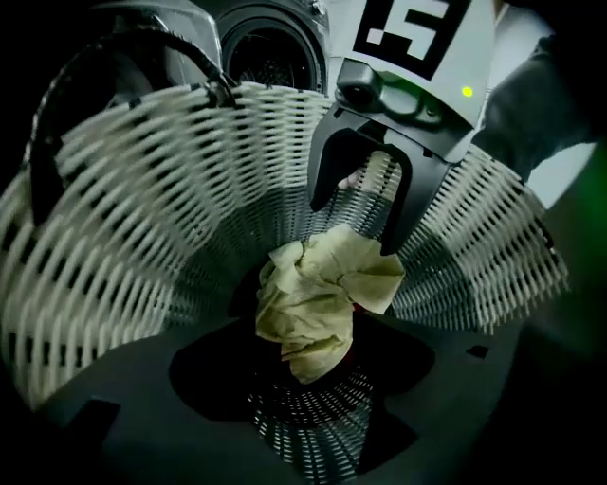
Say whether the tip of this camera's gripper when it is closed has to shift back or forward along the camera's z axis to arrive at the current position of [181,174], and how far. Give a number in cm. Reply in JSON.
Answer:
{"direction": "back", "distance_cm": 2.5}

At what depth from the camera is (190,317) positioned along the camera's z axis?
4.85 inches

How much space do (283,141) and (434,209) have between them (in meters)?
0.221

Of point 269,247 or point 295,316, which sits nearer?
point 295,316

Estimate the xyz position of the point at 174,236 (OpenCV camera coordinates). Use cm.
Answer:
(-10.9, -0.7, 9.6)

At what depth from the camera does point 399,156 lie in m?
0.077

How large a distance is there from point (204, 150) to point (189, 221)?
0.209ft

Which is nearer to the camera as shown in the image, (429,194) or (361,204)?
(429,194)

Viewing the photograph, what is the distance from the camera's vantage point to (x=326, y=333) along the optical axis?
8.89 inches

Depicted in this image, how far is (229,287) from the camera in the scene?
9.05 inches

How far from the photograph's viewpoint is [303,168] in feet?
0.659

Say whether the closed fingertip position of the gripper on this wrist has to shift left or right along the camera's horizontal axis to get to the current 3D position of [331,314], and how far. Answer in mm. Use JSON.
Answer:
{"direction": "right", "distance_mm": 42}

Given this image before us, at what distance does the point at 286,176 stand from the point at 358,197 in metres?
0.131

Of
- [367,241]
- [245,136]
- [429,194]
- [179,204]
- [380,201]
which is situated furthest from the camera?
[367,241]

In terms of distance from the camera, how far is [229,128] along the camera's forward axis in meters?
0.102

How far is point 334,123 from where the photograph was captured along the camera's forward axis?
9.7 cm

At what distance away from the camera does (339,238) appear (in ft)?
0.878

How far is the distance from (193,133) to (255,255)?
0.224 m

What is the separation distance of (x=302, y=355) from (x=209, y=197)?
0.279 m

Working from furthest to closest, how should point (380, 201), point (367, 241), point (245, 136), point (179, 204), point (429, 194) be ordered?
point (367, 241)
point (380, 201)
point (245, 136)
point (179, 204)
point (429, 194)

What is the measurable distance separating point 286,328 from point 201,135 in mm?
291

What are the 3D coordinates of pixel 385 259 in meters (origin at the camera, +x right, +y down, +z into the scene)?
(0.154, 0.028, 0.246)

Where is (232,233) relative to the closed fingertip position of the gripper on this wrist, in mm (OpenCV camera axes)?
(-105, -68, 75)

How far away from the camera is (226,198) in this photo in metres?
0.143

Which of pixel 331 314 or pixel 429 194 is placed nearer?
pixel 429 194

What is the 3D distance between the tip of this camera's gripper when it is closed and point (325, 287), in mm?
135

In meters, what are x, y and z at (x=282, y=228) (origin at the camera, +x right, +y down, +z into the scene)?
(-0.041, -0.030, 0.271)
